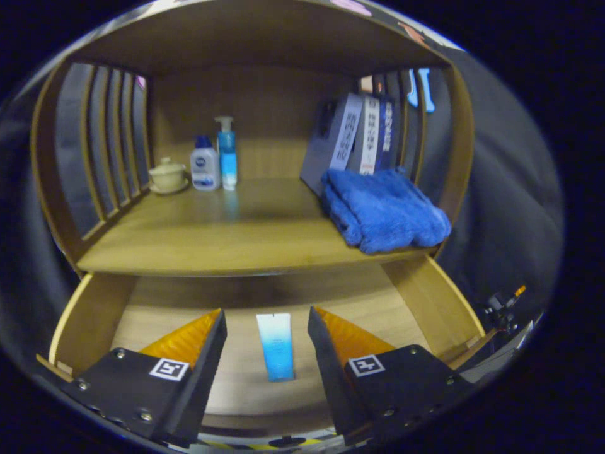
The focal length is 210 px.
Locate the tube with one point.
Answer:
[275, 347]

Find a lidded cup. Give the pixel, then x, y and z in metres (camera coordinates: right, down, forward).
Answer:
[167, 174], at (-0.276, -0.130, 0.352)

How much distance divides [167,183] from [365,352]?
0.46 meters

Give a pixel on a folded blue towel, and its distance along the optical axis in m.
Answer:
[386, 211], 0.256 m

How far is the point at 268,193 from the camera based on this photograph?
0.42 metres

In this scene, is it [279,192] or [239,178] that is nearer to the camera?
[279,192]

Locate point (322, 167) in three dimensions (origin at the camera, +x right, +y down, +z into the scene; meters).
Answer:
(0.045, -0.140, 0.409)

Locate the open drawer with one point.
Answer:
(414, 296)

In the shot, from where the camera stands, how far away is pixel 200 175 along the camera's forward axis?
391 millimetres

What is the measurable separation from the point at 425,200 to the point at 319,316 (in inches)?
10.73

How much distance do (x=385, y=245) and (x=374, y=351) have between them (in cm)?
18.4

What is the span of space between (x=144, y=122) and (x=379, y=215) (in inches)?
21.47

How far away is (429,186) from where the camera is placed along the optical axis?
0.81 metres

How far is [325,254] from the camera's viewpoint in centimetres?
25.2

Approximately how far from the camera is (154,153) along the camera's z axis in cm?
39.5

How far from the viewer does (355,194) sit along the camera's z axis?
0.919 ft

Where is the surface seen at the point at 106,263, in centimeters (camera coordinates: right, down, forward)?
(-25.2, 5.4, 17.3)

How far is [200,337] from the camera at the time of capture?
9.1 centimetres

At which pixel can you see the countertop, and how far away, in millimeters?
(237, 239), 261 millimeters

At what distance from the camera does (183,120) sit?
1.226ft

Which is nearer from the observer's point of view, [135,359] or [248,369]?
[135,359]

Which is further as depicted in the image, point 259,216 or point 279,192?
point 279,192
